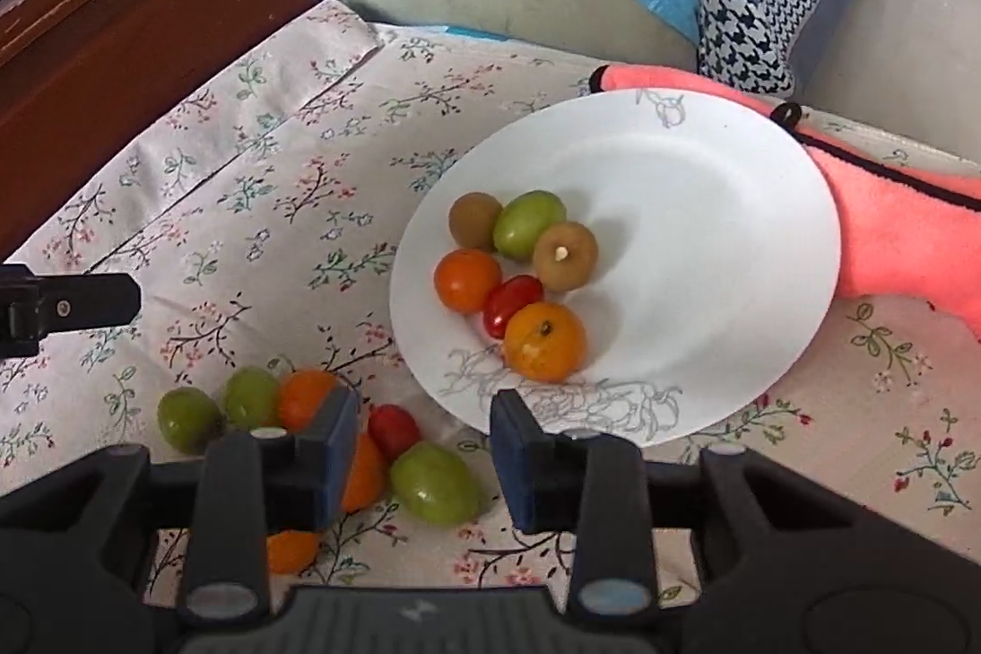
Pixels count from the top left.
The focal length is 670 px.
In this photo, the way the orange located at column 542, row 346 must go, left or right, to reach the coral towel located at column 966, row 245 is right.
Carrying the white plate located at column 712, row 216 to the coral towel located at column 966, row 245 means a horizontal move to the right in the frame.
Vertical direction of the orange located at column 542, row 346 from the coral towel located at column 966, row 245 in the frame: down
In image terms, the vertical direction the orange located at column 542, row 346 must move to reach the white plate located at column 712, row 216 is up.
